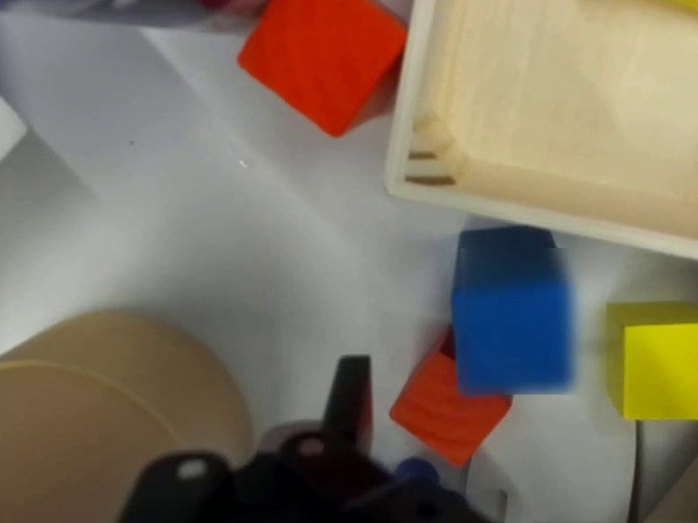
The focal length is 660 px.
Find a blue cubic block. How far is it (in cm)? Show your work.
Pixel: (512, 293)
Opposite edges: (452, 313), (570, 307)
Size in pixels = sqrt((570 - 452)^2 + (313 - 307)^2) = 118 px
True size: about 2.8 cm
Depth = focal length * true size / size in pixels = 660 * 2.8 / 118 = 15.7 cm
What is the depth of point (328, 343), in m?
0.232
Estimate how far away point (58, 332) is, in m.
0.217
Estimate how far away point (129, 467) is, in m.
0.175
